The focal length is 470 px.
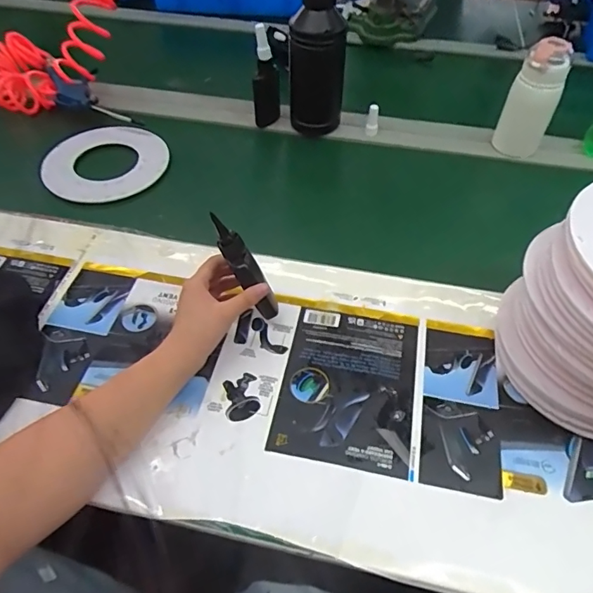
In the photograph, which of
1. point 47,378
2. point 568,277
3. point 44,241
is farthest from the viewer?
point 44,241

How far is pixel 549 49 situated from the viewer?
0.666m

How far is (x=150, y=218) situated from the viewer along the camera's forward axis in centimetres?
71.5

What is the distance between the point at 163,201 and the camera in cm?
72.7

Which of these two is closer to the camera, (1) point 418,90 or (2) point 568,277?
(2) point 568,277

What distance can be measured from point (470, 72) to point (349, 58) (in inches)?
11.06

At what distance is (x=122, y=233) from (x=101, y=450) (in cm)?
32.0

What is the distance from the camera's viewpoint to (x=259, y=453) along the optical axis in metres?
0.472

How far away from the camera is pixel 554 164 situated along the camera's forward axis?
0.778m

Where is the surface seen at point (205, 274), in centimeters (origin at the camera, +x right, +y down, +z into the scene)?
(-9.9, -2.4, 51.1)

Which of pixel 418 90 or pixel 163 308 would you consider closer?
pixel 163 308

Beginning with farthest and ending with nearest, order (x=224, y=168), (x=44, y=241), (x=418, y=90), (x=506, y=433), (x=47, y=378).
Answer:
(x=418, y=90) → (x=224, y=168) → (x=44, y=241) → (x=47, y=378) → (x=506, y=433)

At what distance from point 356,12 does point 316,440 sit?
3.290ft

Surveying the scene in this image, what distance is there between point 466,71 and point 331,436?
0.954 metres

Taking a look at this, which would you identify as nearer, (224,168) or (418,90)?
(224,168)

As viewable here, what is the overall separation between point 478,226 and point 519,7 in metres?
0.684

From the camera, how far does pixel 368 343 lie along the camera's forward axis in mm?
549

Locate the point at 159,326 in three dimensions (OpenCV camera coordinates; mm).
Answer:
(-165, 36, 569)

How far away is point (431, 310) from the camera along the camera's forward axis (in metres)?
0.572

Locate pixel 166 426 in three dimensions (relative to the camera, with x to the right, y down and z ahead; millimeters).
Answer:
(-134, 134, 484)

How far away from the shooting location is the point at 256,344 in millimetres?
549

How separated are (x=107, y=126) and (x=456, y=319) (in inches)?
26.73

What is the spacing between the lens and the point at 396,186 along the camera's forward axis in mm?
816
